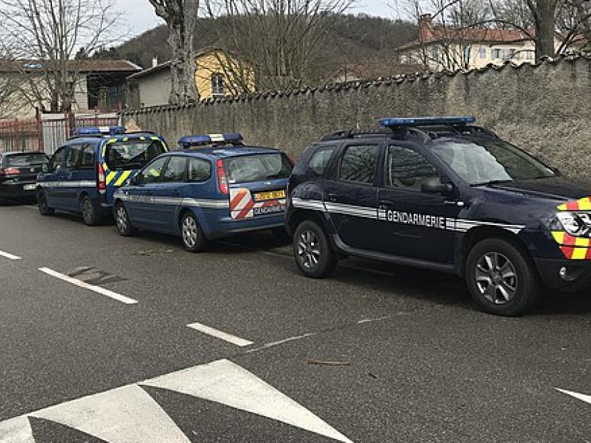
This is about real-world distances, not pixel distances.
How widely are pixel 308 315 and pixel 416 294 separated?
1309 mm

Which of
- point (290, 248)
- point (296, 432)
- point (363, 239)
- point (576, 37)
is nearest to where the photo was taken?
point (296, 432)

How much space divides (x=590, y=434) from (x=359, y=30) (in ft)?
67.0

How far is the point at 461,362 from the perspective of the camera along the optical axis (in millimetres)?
5101

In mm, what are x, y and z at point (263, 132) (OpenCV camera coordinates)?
(-613, -1715, 14048)

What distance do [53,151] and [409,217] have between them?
21.6 m

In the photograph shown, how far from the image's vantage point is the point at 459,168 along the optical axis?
678cm

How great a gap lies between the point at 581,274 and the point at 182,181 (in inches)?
246

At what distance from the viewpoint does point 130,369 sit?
5.21 m

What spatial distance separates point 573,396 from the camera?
4.39 metres

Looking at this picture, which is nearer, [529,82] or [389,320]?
[389,320]

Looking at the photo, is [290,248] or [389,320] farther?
[290,248]

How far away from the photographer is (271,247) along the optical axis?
35.1ft

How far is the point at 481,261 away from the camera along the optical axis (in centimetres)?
635

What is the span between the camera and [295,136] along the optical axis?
13.1 metres

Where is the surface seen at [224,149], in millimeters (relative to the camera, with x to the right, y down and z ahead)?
(-1017, -1033, 10516)

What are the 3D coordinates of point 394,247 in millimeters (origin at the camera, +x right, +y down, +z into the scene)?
(980, 257, 7180)

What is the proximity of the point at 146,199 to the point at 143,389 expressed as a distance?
690cm

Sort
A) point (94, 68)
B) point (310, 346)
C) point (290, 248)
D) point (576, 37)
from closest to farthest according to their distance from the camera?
1. point (310, 346)
2. point (290, 248)
3. point (576, 37)
4. point (94, 68)

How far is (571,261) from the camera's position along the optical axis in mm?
5782

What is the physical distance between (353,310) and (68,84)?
32.9 meters

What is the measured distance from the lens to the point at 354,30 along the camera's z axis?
2293 cm

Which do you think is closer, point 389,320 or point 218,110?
point 389,320
